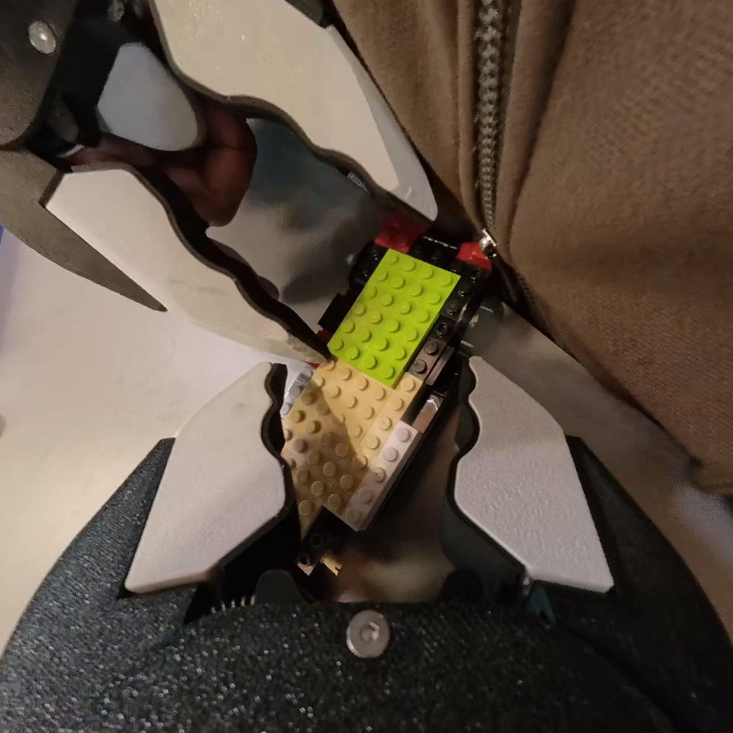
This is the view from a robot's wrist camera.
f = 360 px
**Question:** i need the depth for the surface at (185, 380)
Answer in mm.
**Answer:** 187 millimeters.

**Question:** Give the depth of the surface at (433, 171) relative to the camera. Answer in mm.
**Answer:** 117 millimeters.

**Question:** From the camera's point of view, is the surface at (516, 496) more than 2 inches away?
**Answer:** Yes.

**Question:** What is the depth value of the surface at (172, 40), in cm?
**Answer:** 9.7 centimeters.

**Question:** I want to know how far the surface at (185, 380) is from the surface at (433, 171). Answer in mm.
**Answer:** 150 millimeters.

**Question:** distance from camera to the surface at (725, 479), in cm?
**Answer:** 8.4 centimeters.

